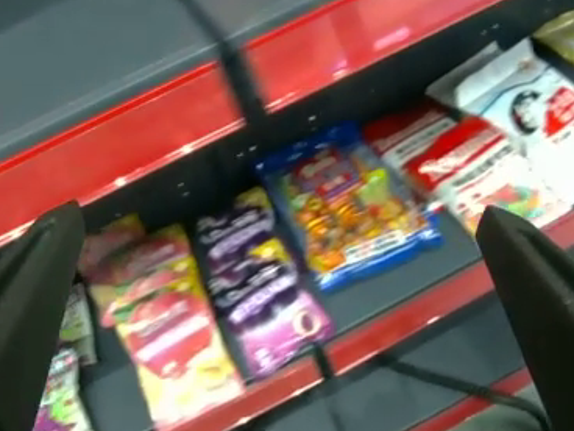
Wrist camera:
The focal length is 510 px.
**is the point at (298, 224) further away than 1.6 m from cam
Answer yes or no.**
no

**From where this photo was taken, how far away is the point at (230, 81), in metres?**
It's 0.290 m away.

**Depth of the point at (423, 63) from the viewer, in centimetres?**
Somewhere near 80.1 cm.

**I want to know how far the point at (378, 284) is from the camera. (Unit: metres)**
Looks like 0.637 m.

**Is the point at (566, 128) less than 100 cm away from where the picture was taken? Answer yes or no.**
yes

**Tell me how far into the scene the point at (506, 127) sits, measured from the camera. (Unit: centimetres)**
Somewhere near 70.9 cm.

